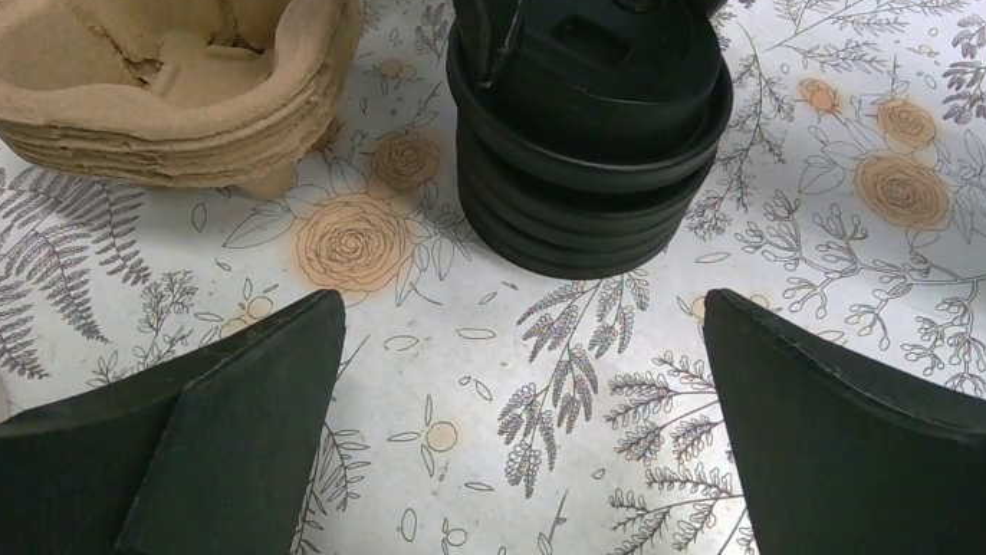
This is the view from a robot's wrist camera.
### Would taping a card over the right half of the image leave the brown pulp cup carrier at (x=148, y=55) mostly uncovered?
yes

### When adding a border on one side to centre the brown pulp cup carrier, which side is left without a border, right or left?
right

